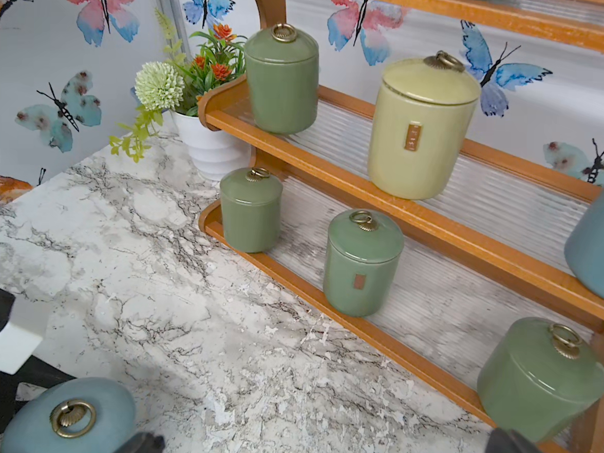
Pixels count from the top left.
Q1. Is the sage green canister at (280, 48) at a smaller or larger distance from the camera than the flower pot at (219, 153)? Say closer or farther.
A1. closer

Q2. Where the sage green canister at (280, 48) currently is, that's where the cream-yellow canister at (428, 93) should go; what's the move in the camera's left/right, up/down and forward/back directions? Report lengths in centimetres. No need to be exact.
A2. 12 centimetres to the left, 7 centimetres up and 7 centimetres forward

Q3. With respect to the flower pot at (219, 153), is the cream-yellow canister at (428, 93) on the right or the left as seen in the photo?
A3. right

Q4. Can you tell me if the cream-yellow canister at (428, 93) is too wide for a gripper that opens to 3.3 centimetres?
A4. yes

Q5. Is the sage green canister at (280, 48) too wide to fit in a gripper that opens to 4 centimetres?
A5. yes

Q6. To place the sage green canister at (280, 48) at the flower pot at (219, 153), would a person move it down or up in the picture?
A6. down

